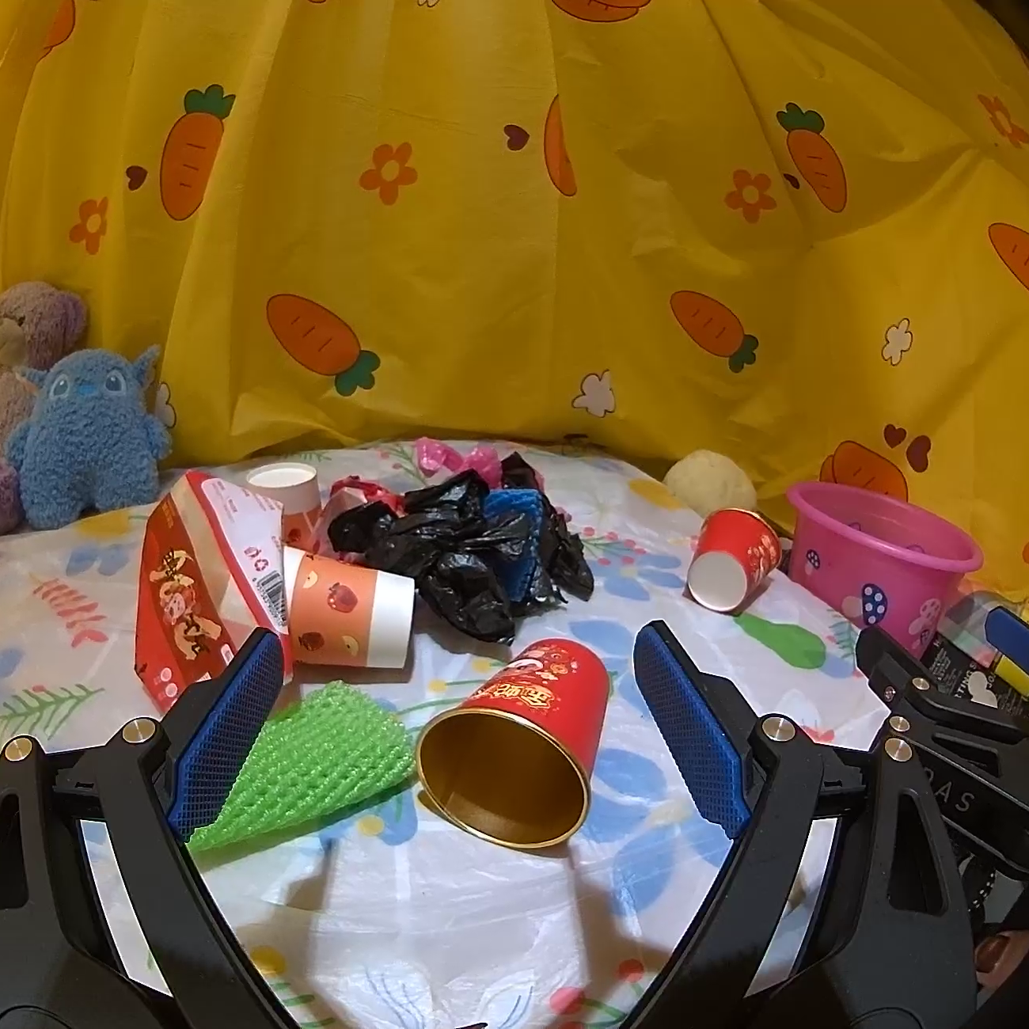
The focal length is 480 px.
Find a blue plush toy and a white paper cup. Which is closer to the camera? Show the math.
Blue plush toy: pixel (89, 444), depth ≈ 38.3 cm
White paper cup: pixel (348, 613), depth ≈ 24.1 cm
Compare the depths: 24.1 < 38.3
Answer: white paper cup
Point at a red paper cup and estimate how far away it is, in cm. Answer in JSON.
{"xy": [735, 552], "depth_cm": 32.0}
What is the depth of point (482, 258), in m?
0.48
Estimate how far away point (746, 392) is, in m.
0.66
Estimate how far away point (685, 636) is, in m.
0.31
